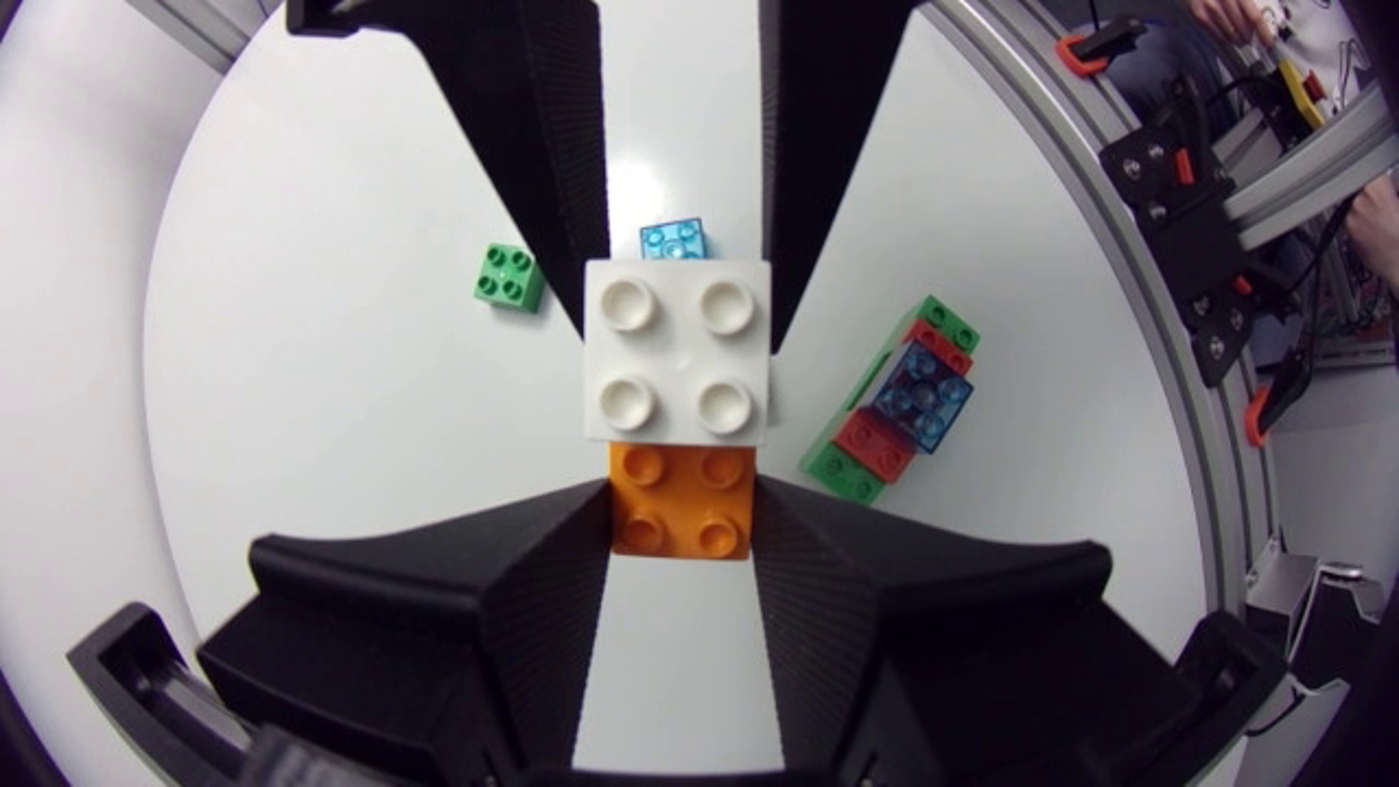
Which statement about distance from the camera is true: the white square is nearer or the small green brick located at (508,280) is nearer? the white square is nearer
If someone wrongly assumed the orange brick located at (683,484) and the small green brick located at (508,280) were equally far from the camera, would they overestimate or underestimate how big the small green brick located at (508,280) is compared with the orange brick located at (683,484)? underestimate
After rotating the image 180 degrees, would the white square be shown higher than the orange brick located at (683,484)? no
